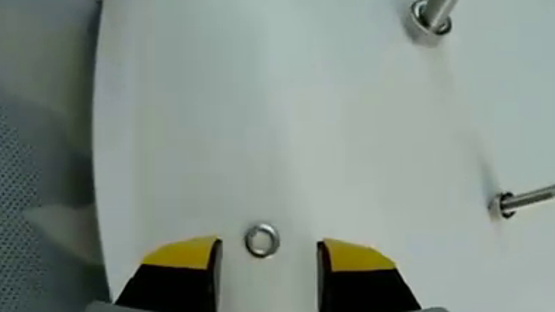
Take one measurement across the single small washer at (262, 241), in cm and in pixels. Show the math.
Actual size ≈ 1.9 cm
Endpoints: (244, 241), (280, 241)
Size in the image = 280 - 244 = 36 px
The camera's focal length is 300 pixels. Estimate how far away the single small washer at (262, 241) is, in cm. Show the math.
Distance from the camera = focal length · actual size / size in the image = 300 · 1.9 / 36 = 15.8 cm
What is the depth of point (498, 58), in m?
0.19
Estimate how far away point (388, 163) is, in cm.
16.4
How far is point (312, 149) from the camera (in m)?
0.17
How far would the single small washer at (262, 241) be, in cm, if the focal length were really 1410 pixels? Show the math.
Distance from the camera = focal length · actual size / size in the image = 1410 · 1.9 / 36 = 74.4 cm
